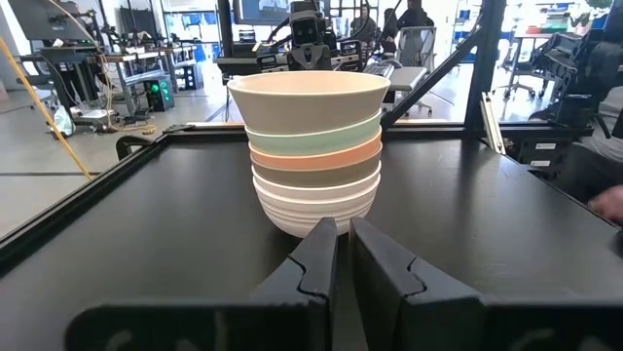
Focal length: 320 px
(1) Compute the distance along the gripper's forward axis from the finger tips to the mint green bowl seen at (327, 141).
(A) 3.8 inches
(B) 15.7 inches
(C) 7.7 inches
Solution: (C) 7.7 inches
